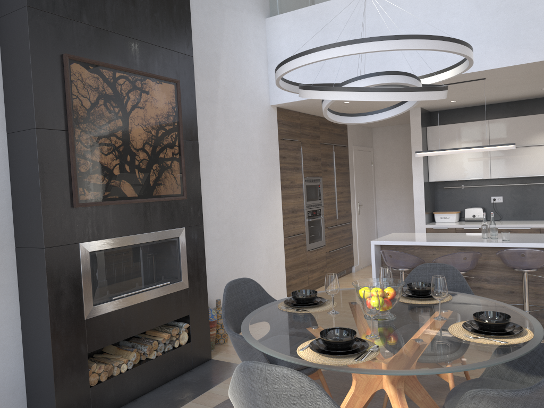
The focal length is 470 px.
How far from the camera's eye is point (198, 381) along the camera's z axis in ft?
12.2

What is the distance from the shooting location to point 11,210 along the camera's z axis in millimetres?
3044

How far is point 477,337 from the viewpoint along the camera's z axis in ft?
6.96

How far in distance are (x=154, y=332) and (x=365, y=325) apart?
2074mm

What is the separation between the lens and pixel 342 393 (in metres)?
3.34

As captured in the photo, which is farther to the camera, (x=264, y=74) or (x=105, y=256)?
(x=264, y=74)

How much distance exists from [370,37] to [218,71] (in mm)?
3161

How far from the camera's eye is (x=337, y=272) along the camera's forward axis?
7.40 metres

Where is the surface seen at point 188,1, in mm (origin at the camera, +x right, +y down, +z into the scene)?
(-719, -1748, 4075)

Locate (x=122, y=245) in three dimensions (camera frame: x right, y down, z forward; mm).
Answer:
(-1076, 296, 3389)

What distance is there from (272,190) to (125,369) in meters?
2.92

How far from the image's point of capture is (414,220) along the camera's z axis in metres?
8.51

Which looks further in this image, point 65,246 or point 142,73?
point 142,73

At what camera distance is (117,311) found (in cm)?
334

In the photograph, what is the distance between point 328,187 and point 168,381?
13.5 feet

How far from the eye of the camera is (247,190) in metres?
5.31

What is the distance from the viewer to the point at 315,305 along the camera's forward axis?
276cm

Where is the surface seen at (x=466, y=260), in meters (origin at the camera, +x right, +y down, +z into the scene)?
(1.86, 0.54, 4.50)

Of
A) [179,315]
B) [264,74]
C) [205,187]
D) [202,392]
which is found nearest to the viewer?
[202,392]

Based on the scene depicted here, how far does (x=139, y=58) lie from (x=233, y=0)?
2.04m

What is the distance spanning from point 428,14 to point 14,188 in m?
4.06

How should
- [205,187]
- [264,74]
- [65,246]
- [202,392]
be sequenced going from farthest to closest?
[264,74]
[205,187]
[202,392]
[65,246]

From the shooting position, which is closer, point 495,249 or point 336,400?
point 336,400
